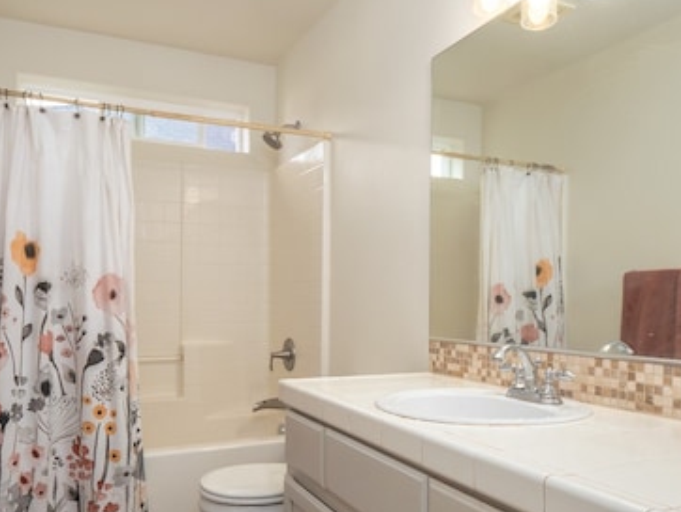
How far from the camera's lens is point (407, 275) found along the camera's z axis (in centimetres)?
224

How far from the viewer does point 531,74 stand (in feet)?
5.76

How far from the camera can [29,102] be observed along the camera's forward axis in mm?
2521

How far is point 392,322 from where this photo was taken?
2319mm

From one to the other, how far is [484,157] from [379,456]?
1052 millimetres

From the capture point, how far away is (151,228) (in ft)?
11.2

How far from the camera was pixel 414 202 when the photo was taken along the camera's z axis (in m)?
2.21

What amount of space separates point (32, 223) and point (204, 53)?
5.32ft

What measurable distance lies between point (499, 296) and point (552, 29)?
0.77 meters

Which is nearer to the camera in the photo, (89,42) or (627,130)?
(627,130)

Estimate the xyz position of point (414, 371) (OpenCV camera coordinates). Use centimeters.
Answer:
(27, 43, 213)

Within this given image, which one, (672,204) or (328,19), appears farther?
(328,19)

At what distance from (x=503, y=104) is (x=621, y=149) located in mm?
458

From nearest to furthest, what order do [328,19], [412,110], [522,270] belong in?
[522,270] → [412,110] → [328,19]

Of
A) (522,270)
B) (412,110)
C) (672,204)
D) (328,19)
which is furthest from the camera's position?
(328,19)

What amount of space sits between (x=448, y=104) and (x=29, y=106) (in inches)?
67.1

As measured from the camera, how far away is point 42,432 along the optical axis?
2.28 m

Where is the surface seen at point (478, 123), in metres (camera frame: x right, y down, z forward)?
(0.44, -0.42, 1.92)

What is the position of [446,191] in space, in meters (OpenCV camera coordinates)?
(0.36, -0.21, 2.04)

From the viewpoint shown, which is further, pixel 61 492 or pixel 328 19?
pixel 328 19

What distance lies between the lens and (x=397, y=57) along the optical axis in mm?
2357

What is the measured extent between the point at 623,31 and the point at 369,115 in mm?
1187

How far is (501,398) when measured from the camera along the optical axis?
1561mm
